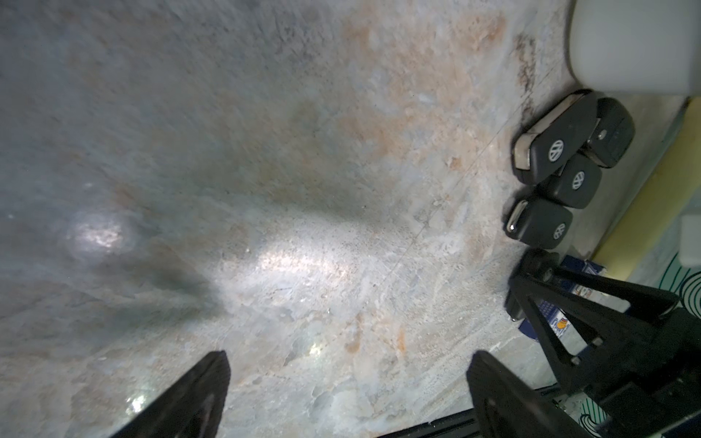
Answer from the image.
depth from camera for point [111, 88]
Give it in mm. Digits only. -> 72
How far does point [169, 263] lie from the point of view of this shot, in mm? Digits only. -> 95
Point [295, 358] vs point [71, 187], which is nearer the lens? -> point [71, 187]
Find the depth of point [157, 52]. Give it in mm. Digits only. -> 73
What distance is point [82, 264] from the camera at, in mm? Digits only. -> 83
